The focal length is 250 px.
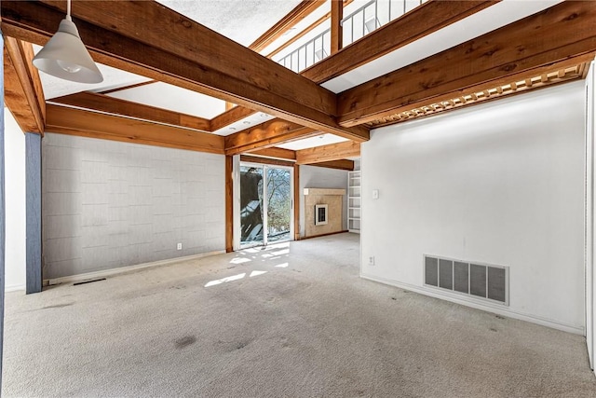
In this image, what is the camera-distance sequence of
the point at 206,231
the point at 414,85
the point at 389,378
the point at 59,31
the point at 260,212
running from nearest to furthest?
the point at 59,31, the point at 389,378, the point at 414,85, the point at 206,231, the point at 260,212

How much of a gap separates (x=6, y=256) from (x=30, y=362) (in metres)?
2.31

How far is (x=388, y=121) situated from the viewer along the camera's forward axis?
3584 millimetres

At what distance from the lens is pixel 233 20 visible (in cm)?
265

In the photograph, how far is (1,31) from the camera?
1.25m

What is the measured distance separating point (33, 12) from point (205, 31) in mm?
906

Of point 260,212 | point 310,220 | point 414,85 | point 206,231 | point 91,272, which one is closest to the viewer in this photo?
point 414,85

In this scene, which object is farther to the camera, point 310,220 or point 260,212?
point 310,220

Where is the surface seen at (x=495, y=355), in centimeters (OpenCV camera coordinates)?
(159, 126, 201)

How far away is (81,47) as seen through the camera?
1098mm

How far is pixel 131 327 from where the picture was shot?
2416 mm

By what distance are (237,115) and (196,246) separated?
275 centimetres

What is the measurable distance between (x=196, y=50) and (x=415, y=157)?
113 inches

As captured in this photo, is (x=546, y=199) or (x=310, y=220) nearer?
(x=546, y=199)

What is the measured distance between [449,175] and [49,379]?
414cm

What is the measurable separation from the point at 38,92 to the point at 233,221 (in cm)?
368

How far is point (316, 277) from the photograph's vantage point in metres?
3.97

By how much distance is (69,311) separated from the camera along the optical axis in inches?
107

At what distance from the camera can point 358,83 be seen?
106 inches

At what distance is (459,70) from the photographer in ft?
6.65

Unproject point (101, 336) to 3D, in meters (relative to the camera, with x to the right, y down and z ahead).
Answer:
(-1.78, 1.24, 2.27)

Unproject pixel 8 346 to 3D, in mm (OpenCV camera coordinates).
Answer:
(-2425, 1234, 2096)

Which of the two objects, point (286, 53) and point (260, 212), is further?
point (260, 212)
